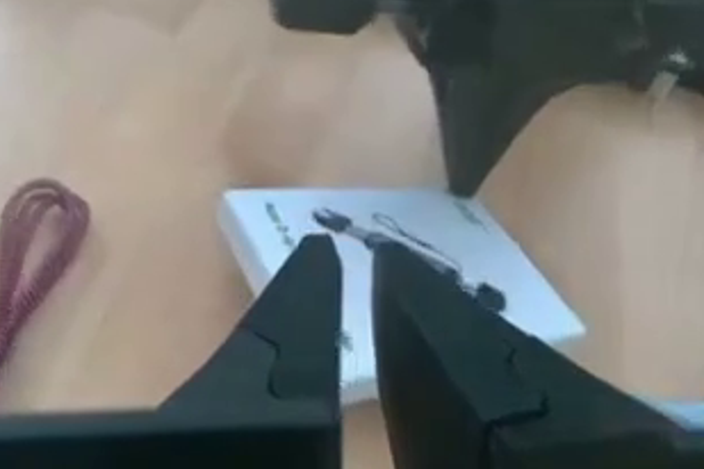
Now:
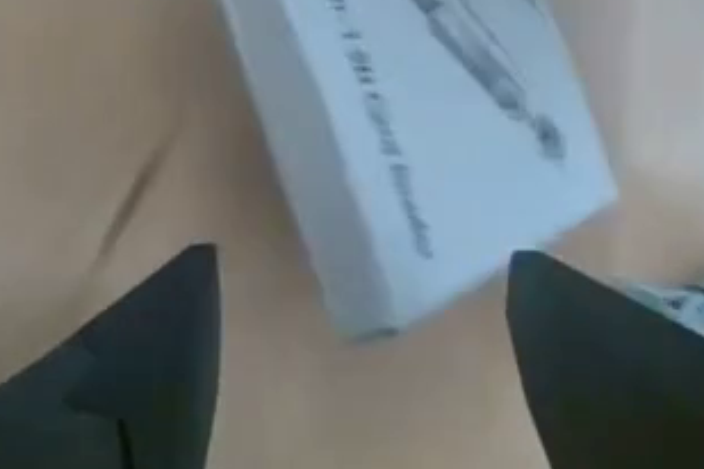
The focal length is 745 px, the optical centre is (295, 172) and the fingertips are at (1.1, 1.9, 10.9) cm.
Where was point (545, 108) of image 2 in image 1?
[484, 278]
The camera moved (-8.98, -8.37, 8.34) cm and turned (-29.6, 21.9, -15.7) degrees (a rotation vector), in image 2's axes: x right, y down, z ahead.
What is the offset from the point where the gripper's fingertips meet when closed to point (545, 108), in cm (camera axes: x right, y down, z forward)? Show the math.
Match in image 1: (484, 278)
Lens distortion: small
Without the rotation = (484, 278) rotated by (29.6, -21.9, 15.7) degrees = (213, -110)
Disparity in x = 213 - 545 = -332 px
Pixels from centre = 213 - 295 = -82 px
Depth = (focal length * move right - pixels from centre * move ahead) / disparity = (745 * (-8.98) - (-82) * 8.34) / (-332) = (-6690.1 - (-683.88)) / (-332) = -6006.22 / (-332) = 18.1 cm
Right of the camera = (x - centre x) * depth / focal length = (545 - 295) * 18.1 / 745 = 6.1 cm
Down from the camera = (y - centre y) * depth / focal length = (108 - 172) * 18.1 / 745 = -1.6 cm
From the fingertips = (right, down, depth) - fingertips = (6.1, -1.6, 18.1) - (1.1, 1.9, 10.9) = (5.0, -3.5, 7.2) cm
If I closed now, would that point be between the fingertips? no
